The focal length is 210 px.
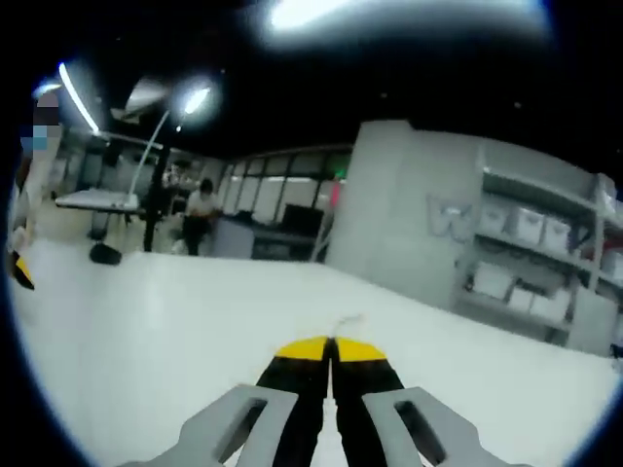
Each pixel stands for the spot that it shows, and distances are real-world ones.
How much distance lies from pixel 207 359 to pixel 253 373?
6.1cm

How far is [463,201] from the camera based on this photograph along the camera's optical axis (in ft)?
8.225

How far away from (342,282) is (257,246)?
1534mm

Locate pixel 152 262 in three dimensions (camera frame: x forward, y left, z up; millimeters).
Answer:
(397, 450, -57)

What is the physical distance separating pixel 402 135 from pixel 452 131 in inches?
34.36

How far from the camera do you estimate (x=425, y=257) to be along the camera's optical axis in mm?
1625

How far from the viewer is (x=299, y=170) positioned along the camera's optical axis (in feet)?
13.696

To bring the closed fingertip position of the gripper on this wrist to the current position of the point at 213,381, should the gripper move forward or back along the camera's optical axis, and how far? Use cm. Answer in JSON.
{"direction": "forward", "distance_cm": 3.7}

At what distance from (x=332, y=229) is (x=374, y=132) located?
1.865 m

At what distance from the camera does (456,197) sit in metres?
2.570

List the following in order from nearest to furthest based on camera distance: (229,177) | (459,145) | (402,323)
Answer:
1. (402,323)
2. (459,145)
3. (229,177)

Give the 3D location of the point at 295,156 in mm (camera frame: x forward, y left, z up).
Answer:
(4254, 647, 1857)

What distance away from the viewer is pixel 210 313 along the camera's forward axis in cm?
30.5

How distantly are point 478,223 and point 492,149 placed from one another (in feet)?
4.650

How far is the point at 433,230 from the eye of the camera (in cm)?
271.1

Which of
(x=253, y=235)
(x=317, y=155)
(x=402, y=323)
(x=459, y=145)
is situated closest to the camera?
(x=402, y=323)

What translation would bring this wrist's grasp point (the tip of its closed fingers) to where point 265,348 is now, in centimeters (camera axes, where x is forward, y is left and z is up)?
(13.7, 9.9, -10.4)

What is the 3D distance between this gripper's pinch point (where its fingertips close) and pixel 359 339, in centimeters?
28.0

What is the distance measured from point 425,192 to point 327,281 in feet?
8.880

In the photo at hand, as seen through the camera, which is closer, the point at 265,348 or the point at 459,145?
the point at 265,348

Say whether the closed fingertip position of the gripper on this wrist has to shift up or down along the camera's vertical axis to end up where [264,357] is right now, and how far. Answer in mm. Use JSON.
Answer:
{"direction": "down", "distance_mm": 107}

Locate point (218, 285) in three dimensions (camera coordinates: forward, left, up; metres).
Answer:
(0.433, 0.250, -0.106)

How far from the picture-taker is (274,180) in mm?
4448

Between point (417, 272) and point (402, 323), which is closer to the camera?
point (402, 323)

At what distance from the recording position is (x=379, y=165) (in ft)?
10.373

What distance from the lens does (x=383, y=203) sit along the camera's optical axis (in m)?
3.128

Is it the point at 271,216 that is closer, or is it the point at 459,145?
the point at 459,145
